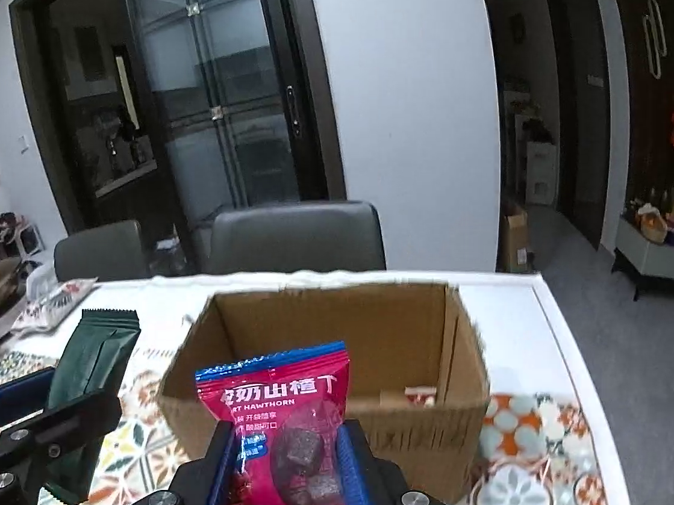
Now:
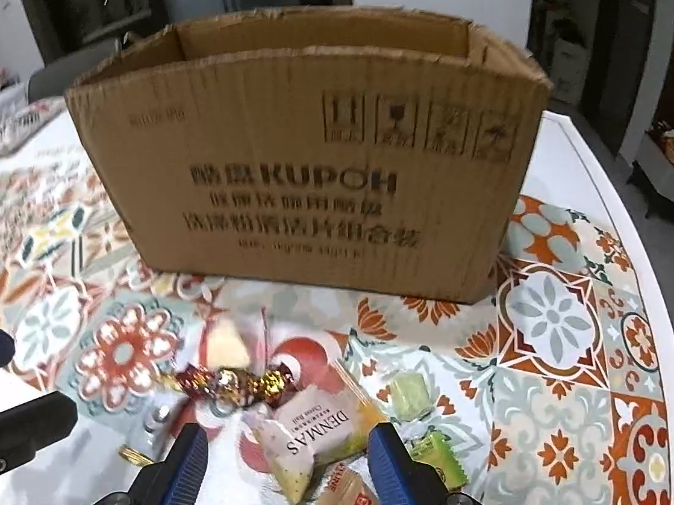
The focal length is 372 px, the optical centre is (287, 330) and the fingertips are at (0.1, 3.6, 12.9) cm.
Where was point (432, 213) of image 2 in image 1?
[416, 474]
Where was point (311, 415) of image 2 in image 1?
out of view
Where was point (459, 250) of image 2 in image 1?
[437, 484]
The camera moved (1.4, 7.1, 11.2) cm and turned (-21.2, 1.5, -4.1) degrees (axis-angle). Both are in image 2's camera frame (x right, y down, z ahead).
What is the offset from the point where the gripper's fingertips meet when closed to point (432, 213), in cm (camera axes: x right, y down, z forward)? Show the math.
Same point in image 1: (416, 474)
Lens distortion: too large to triangulate
Estimated depth ≈ 16.3 cm
Right of the camera ≈ 7.0 cm
Down from the camera ≈ -5.6 cm
From the fingertips = (right, down, depth) - fingertips = (7.0, -5.6, 16.3) - (0.1, 3.6, 12.9) = (6.9, -9.2, 3.4) cm
Would closing now pinch that exact spot? no
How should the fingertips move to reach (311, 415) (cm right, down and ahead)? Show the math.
Same point in image 1: out of view, so can't triangulate
Estimated depth ≈ 16.7 cm
Right of the camera = (x - centre x) · depth / focal length = (311 - 287) · 16.7 / 372 = 1.1 cm
Down from the camera = (y - centre y) · depth / focal length = (415 - 330) · 16.7 / 372 = 3.8 cm
From the fingertips = (right, down, depth) - fingertips = (1.1, 3.8, 16.7) - (0.1, 3.6, 12.9) = (1.0, 0.2, 3.8) cm
Would closing now pinch that exact spot? no
